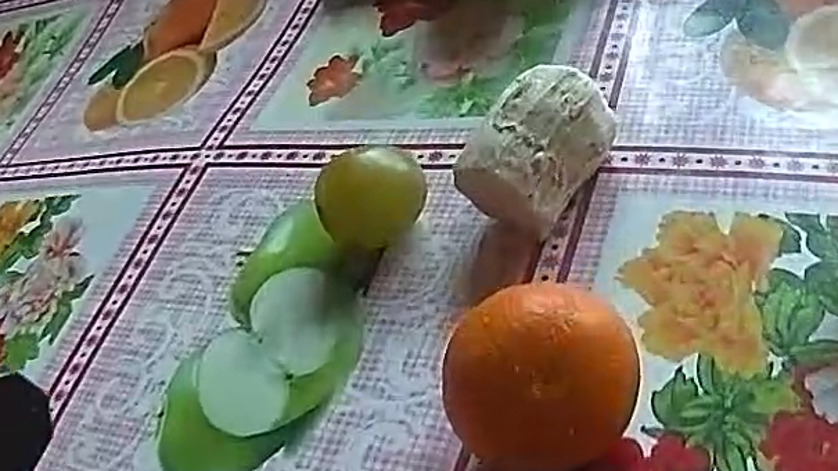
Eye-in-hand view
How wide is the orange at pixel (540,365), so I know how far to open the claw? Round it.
It measures about 4 centimetres.
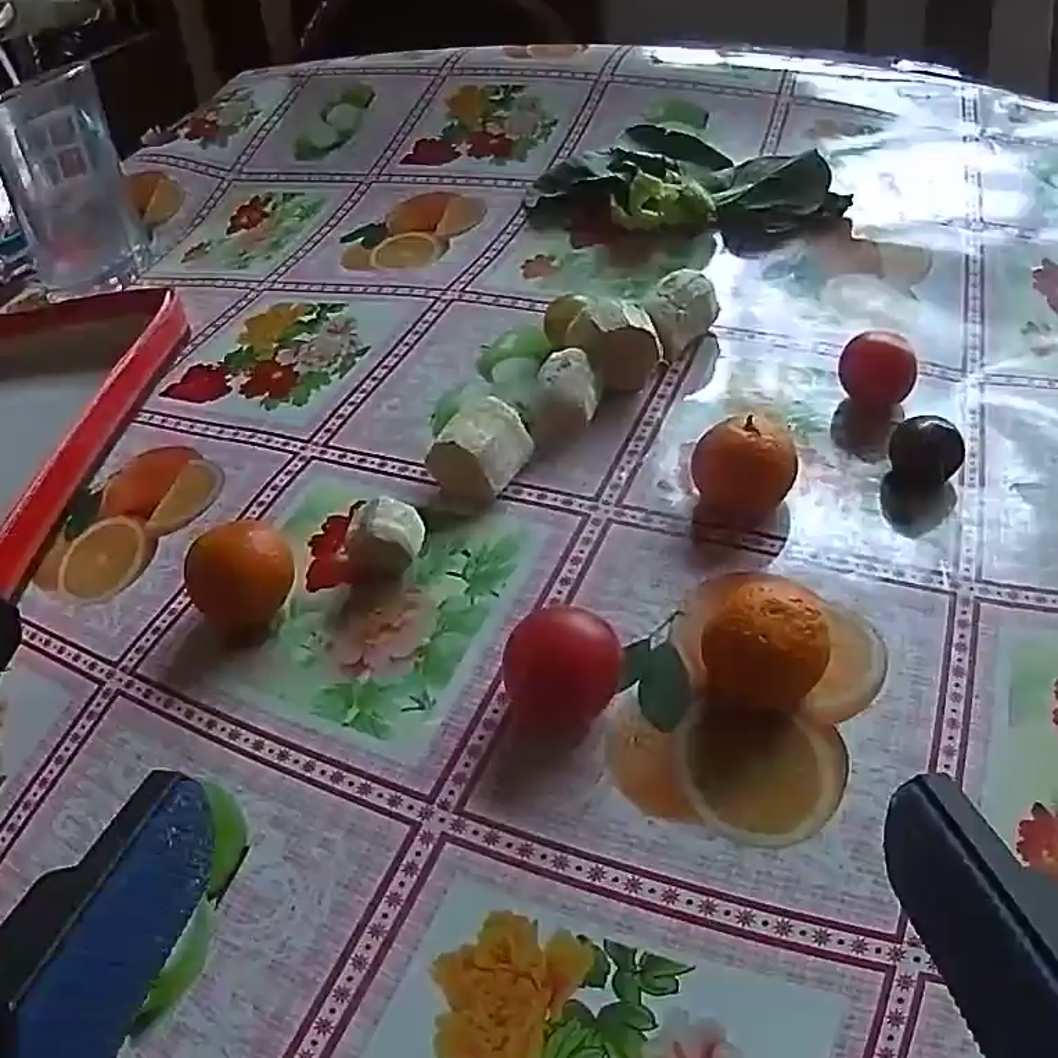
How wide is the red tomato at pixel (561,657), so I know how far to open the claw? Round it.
It measures about 3 centimetres.
